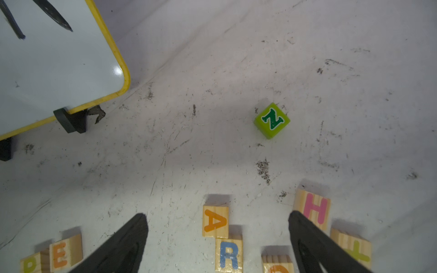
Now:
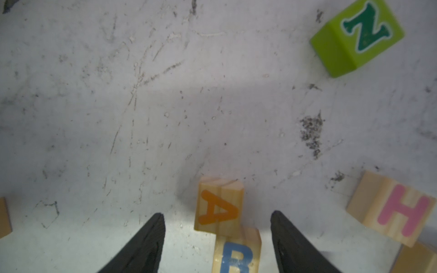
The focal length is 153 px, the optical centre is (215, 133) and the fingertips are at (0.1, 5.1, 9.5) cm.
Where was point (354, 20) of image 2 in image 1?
[266, 116]
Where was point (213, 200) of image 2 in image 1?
[211, 215]
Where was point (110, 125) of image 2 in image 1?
[150, 178]
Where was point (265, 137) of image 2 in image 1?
[238, 175]
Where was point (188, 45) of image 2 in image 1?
[192, 130]
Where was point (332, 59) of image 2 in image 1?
[265, 131]
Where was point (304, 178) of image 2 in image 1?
[264, 197]
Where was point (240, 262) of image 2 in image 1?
[231, 255]
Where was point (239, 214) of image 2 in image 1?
[227, 222]
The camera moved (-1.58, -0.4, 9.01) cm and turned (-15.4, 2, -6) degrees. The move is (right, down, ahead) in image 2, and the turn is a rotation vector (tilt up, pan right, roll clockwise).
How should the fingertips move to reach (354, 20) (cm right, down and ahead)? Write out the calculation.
Match in image 1: (266, 116)
Lens distortion: small
With the camera's turn undone = (266, 116) rotated by (15.4, -2, 6) degrees = (267, 78)
Parallax in x = 267 - 354 = -87 px
Pixels from centre = 267 - 215 = 52 px
Depth = (focal length * move right - pixels from centre * move ahead) / parallax = (153 * (-1.58) - 52 * 9.01) / (-87) = (-241.74 - 468.52) / (-87) = -710.26 / (-87) = 8.2 cm
Right of the camera ≈ 7.4 cm
Down from the camera ≈ -5.7 cm
From the fingertips = (right, down, depth) - fingertips = (7.4, -5.7, 8.2) - (0.1, 5.1, 9.5) = (7.3, -10.8, -1.3) cm
Between the fingers? no
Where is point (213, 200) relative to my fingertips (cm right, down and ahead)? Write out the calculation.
Match in image 1: (211, 215)
Lens distortion: small, but non-square pixels can throw off triangulation
Estimated depth ≈ 9.8 cm
Right of the camera ≈ -0.1 cm
Down from the camera ≈ 4.0 cm
From the fingertips = (right, down, depth) - fingertips = (-0.1, 4.0, 9.8) - (0.1, 5.1, 9.5) = (-0.2, -1.1, 0.3) cm
Between the fingers? maybe
